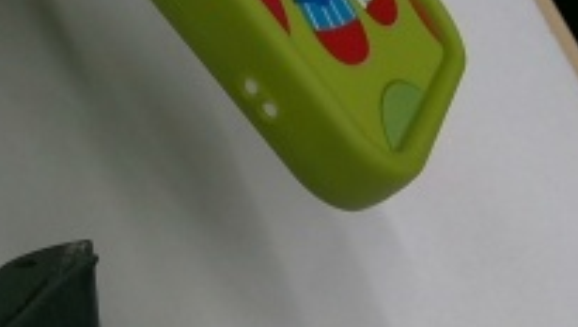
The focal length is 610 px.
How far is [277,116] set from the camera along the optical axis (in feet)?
0.327

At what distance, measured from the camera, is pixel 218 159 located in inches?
7.08

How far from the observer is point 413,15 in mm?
136

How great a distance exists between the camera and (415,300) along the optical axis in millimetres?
199

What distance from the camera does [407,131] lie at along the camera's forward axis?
114mm

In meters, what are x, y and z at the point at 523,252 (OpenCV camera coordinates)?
(0.098, 0.037, 0.250)

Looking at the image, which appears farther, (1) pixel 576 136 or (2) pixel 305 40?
(1) pixel 576 136

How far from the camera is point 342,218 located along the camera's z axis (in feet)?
0.647

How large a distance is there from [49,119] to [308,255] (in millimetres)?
80

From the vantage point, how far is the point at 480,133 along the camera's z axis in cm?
27.4

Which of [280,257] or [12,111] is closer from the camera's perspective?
[12,111]

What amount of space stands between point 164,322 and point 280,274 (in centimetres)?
3.9

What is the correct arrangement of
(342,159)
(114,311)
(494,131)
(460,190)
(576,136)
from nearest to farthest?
(342,159) < (114,311) < (460,190) < (494,131) < (576,136)

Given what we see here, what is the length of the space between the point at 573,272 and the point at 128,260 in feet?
0.674

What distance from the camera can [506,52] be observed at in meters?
0.328

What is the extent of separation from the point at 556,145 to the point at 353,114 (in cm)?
24.5

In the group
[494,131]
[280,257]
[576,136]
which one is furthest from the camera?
[576,136]

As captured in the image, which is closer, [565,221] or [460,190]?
[460,190]

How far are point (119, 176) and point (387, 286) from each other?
0.091 meters

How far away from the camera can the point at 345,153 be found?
0.325ft

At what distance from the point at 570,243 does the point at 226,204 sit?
18.2 cm

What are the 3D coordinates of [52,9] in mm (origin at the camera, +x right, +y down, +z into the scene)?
(-64, -41, 171)

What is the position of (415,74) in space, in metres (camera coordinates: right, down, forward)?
(0.026, -0.018, 0.126)
